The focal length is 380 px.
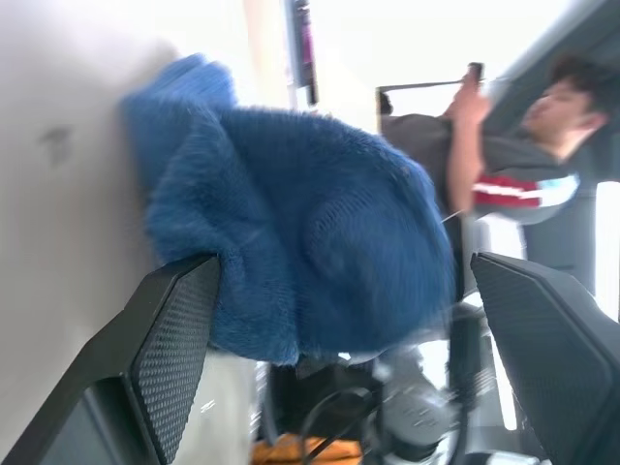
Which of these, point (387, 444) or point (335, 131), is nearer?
point (335, 131)

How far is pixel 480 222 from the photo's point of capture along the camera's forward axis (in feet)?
0.532

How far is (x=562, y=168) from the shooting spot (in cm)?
91.7

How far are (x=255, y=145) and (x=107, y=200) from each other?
0.041 m

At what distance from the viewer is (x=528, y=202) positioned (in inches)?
35.03

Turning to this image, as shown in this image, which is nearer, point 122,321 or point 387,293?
point 122,321

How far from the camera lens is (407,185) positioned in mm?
98

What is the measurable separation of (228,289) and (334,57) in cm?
28.8

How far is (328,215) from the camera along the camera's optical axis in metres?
0.104

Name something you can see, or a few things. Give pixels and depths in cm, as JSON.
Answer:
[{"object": "sock", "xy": [310, 252], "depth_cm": 10.8}, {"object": "person", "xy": [528, 145], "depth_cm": 94.5}]

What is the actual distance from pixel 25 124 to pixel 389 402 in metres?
0.266

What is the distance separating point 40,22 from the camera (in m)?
0.083

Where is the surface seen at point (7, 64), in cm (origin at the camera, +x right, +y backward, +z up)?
(-6.0, -7.3, 3.4)

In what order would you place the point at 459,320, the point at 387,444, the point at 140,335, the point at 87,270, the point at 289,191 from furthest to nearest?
1. the point at 387,444
2. the point at 459,320
3. the point at 289,191
4. the point at 87,270
5. the point at 140,335

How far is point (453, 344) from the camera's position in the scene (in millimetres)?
149

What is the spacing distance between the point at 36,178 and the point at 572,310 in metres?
0.106

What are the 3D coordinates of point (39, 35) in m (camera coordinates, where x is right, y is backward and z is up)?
(-0.060, -0.083, 0.045)

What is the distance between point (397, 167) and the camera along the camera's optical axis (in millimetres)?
97
